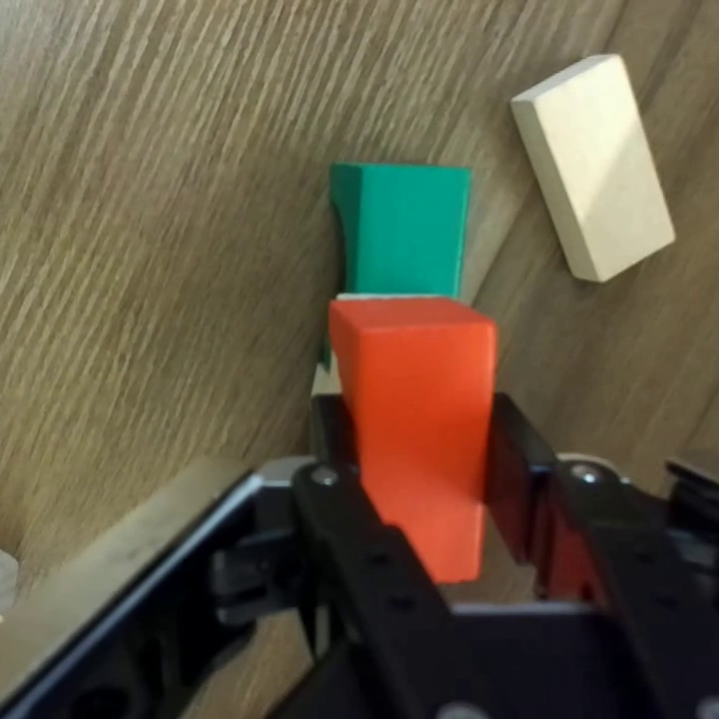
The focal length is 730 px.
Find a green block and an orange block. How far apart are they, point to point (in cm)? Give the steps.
Green block: at (410, 230), depth ≈ 18.8 cm
Orange block: at (425, 438), depth ≈ 15.8 cm
Gap in the image plane ≈ 5.0 cm
Depth gap = 18.8 - 15.8 = 3.0 cm
Straight-line distance = √(gap in the image plane² + depth gap²) = √(5.0² + 3.0²) = 5.8 cm
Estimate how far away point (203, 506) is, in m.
0.118
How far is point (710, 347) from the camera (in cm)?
25.5
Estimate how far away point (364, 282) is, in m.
0.190
